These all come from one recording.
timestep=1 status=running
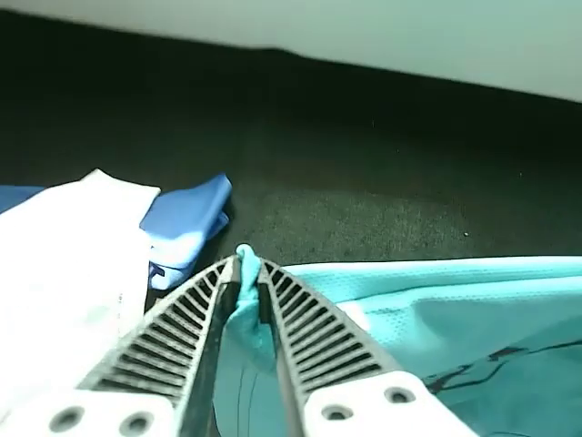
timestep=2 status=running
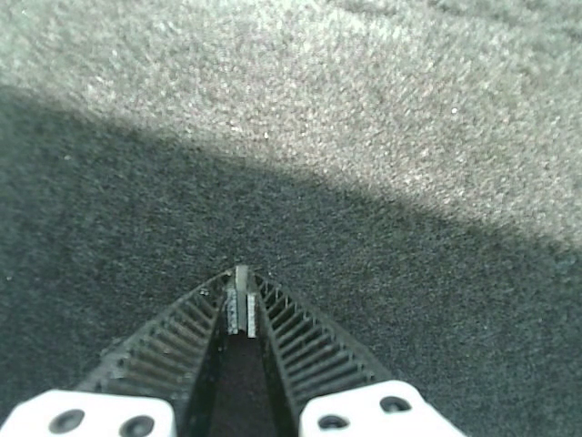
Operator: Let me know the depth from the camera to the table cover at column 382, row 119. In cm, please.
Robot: 14.2
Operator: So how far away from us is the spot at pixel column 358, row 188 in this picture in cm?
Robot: 14.3
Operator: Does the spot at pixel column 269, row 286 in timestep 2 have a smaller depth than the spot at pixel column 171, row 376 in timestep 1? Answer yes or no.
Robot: No
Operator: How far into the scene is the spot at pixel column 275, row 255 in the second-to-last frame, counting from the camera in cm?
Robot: 41.8
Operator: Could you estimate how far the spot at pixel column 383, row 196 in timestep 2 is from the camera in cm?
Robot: 14.4
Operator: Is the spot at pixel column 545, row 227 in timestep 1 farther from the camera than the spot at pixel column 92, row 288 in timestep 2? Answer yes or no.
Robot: Yes
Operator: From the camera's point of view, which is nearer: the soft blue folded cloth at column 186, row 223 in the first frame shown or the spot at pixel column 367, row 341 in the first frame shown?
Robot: spot at pixel column 367, row 341 in the first frame shown
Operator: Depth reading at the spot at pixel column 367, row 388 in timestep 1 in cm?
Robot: 7.8
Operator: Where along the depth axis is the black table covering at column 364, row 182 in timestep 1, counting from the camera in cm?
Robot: 45.6
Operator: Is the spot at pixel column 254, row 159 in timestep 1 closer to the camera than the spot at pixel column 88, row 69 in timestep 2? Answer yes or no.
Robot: No
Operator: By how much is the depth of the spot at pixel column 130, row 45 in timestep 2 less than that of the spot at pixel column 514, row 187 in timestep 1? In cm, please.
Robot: 31.7
